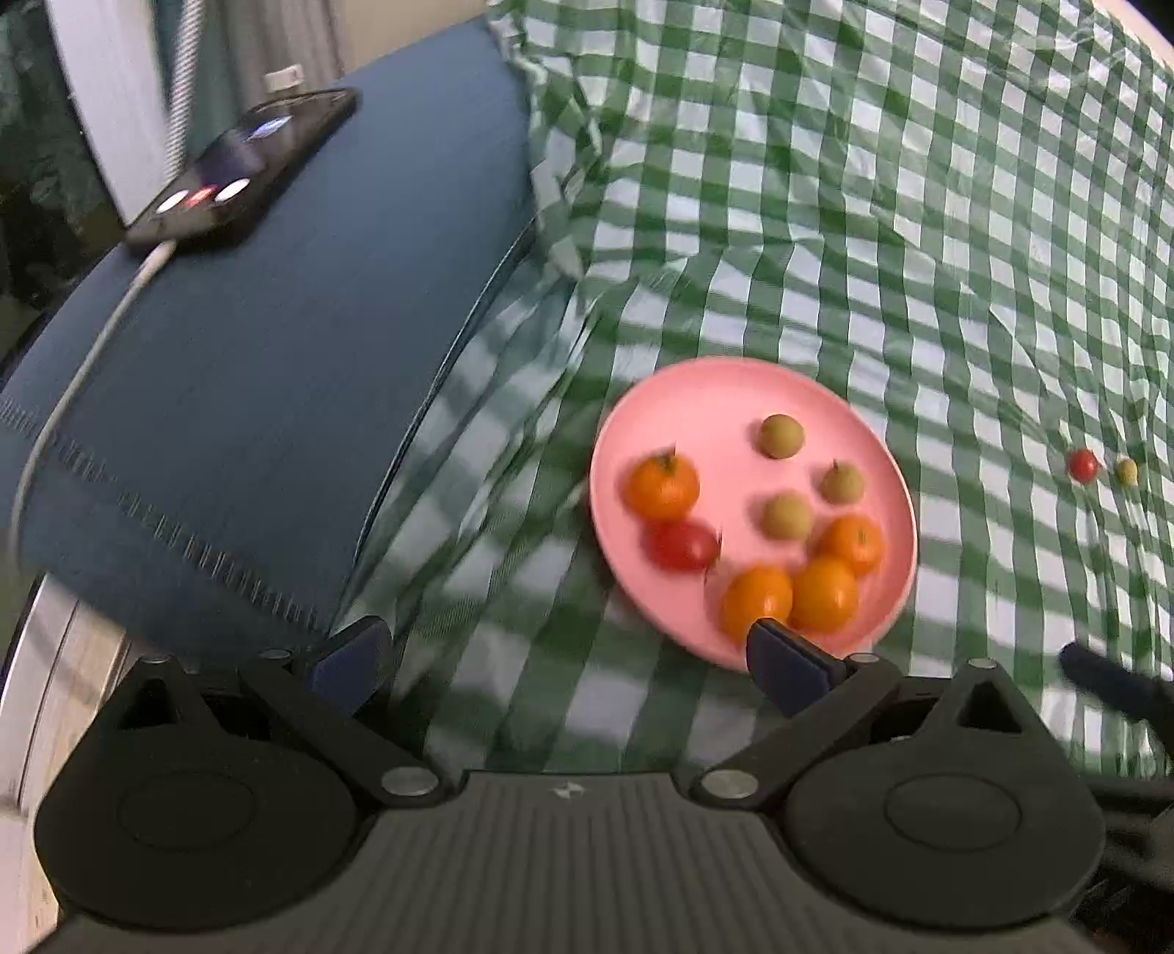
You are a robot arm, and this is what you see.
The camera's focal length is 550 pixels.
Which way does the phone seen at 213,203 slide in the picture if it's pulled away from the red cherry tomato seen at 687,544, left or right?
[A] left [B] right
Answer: [A]
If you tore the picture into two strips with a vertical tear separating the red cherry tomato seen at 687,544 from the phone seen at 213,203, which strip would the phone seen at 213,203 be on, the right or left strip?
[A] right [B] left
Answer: [B]
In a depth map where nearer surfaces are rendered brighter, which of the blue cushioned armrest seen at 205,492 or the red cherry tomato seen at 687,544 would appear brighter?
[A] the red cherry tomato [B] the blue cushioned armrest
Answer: [B]
